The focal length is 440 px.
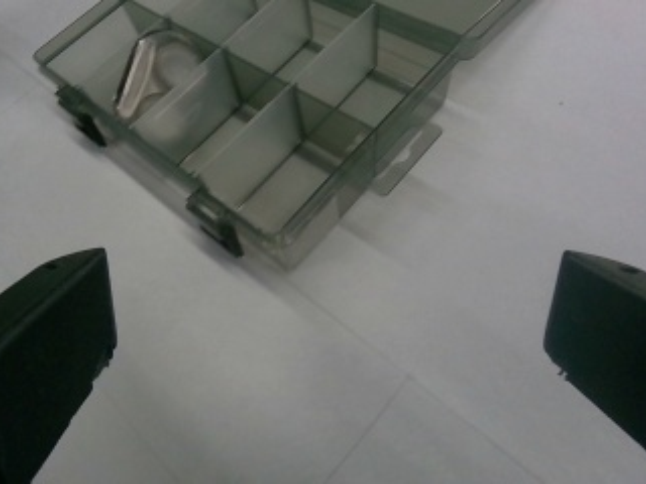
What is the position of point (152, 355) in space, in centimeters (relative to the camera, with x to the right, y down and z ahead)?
(-7.8, 5.2, 19.4)

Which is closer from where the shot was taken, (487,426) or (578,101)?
(487,426)

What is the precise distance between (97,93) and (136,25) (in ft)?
0.20

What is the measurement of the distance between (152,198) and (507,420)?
0.20 m

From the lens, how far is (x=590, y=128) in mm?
224

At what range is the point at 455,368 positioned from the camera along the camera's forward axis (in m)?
0.18

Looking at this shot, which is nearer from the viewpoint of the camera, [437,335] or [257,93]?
[437,335]

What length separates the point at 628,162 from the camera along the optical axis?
21.3 centimetres

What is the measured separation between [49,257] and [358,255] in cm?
16.4

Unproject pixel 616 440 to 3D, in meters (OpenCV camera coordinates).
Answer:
(0.105, 0.071, 0.165)

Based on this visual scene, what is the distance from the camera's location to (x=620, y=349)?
0.261 feet

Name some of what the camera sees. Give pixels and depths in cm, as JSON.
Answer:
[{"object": "shiny clip", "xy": [144, 71], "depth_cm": 22.3}]

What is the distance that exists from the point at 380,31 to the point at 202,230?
14.0 cm

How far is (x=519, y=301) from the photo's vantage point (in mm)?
190

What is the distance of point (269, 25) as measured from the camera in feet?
0.77

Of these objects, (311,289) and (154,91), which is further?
(154,91)

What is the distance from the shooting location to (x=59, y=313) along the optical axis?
0.221ft

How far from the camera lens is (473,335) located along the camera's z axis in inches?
7.29
